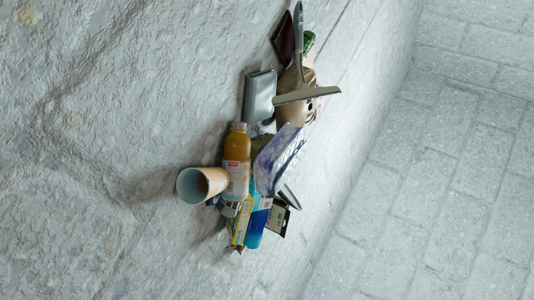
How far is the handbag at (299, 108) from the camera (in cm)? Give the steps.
Endpoints: (295, 63), (295, 125)
Physical size ~ 17.8 cm
Size in the image = 125 - 63 = 62 px
Focal length ~ 380 px
Distance from the camera = focal length * physical size / size in the image = 380 * 17.8 / 62 = 109.1 cm
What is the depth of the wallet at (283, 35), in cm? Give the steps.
Endpoints: (286, 10), (285, 68)
Physical size ~ 14.8 cm
Size in the image = sqrt((286 - 285)**2 + (68 - 10)**2) = 58 px
Distance from the camera = focal length * physical size / size in the image = 380 * 14.8 / 58 = 97.0 cm
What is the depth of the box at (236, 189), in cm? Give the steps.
Endpoints: (237, 161), (230, 218)
Physical size ~ 14.9 cm
Size in the image = sqrt((237 - 230)**2 + (218 - 161)**2) = 57 px
Distance from the camera = focal length * physical size / size in the image = 380 * 14.9 / 57 = 99.3 cm
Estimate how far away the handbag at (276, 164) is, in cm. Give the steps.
Endpoints: (303, 127), (260, 195)
Physical size ~ 21.5 cm
Size in the image = sqrt((303 - 260)**2 + (195 - 127)**2) = 80 px
Distance from the camera = focal length * physical size / size in the image = 380 * 21.5 / 80 = 102.1 cm
